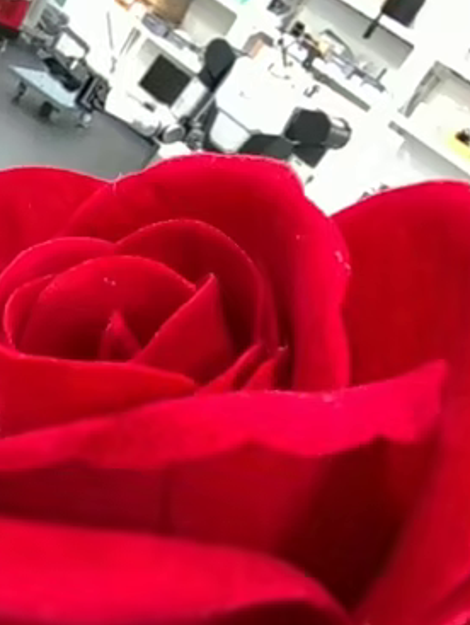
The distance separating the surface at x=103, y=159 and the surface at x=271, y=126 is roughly 3.1 m.
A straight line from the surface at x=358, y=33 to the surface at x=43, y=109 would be 2.4 m long.
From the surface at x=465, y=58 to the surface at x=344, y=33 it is 0.9 m.
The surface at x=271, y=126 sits 2.0 m from the camera.
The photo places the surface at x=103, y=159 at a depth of 4.9 m.
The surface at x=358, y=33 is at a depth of 5.2 m.
